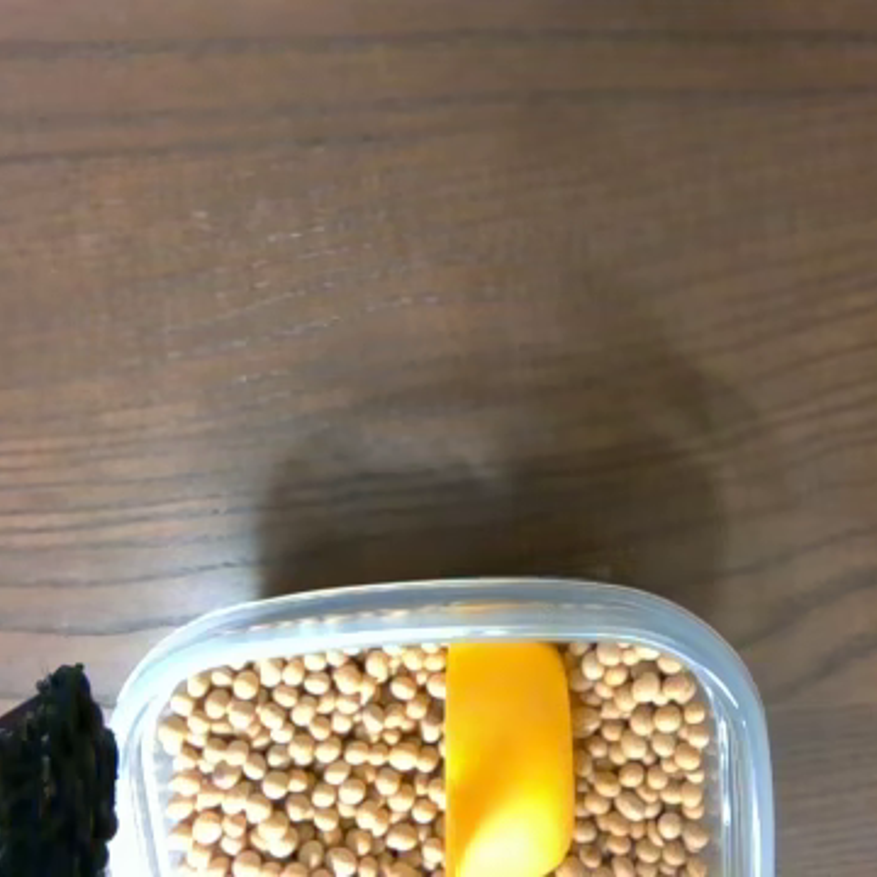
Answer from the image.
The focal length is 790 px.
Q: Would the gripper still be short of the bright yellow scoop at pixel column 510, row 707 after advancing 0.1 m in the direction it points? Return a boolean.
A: False
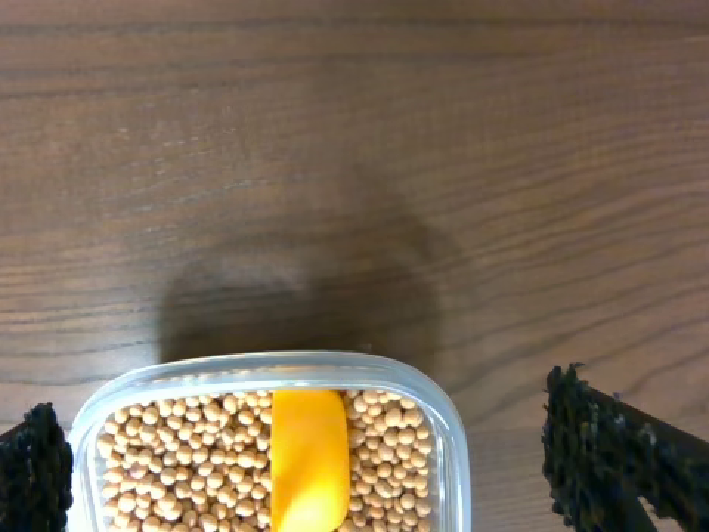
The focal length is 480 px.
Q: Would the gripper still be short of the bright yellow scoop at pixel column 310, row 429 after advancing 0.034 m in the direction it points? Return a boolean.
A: True
